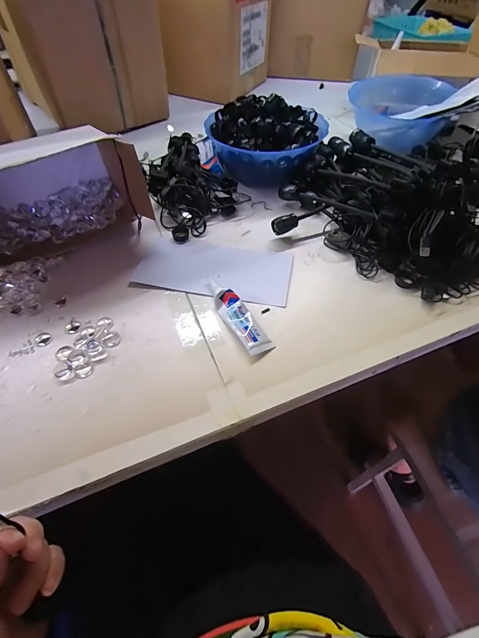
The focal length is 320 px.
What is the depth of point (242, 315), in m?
0.420
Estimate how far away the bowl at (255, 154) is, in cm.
64.8
